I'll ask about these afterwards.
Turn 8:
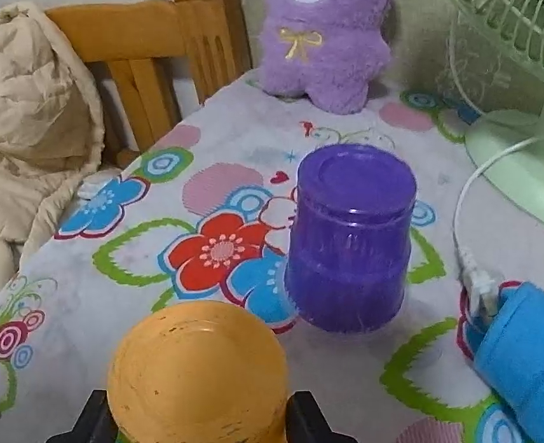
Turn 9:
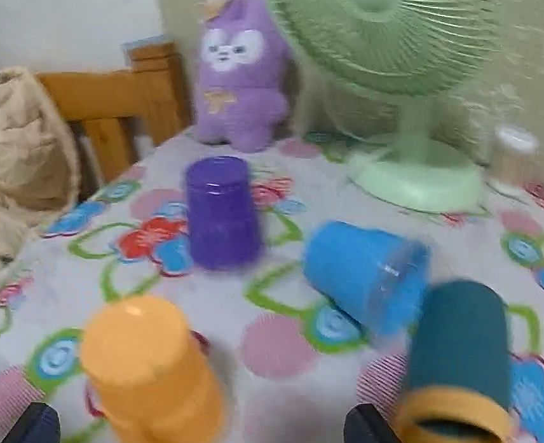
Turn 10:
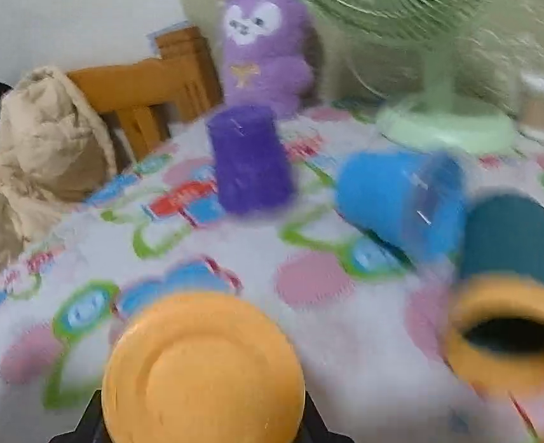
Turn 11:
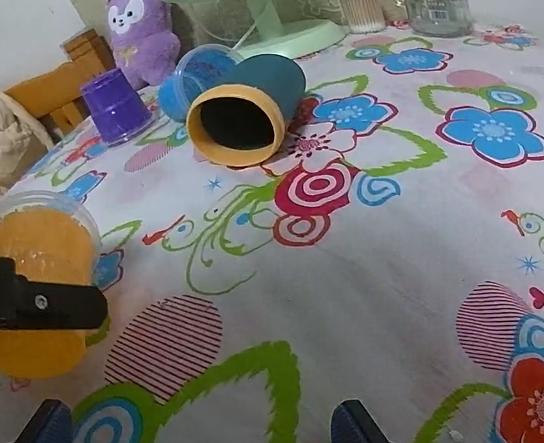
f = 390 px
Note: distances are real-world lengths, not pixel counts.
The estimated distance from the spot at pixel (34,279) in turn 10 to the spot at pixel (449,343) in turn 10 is 13 inches.
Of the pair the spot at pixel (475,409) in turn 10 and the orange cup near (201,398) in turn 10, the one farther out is the spot at pixel (475,409) in turn 10.
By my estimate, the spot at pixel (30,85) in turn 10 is 26 inches from the camera.
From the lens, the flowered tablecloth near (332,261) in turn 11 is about 7 inches away.
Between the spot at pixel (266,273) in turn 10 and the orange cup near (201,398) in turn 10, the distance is 6 inches.
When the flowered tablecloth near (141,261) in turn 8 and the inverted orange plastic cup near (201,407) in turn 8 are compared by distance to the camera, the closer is the inverted orange plastic cup.
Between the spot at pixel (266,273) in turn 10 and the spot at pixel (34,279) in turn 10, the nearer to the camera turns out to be the spot at pixel (266,273) in turn 10.
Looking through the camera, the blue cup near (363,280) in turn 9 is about 9 inches away.
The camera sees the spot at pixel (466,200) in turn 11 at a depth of 7 inches.
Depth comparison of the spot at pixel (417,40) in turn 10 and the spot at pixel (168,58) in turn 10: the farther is the spot at pixel (168,58) in turn 10.
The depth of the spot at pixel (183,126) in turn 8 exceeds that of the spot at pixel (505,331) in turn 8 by 9 inches.
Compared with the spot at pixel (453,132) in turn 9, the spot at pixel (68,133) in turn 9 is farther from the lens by 8 inches.
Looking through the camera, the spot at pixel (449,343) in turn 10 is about 6 inches away.
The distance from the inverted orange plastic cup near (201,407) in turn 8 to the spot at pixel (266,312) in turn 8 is 5 inches.
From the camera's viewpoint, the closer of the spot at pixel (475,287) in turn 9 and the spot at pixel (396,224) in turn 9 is the spot at pixel (475,287) in turn 9.
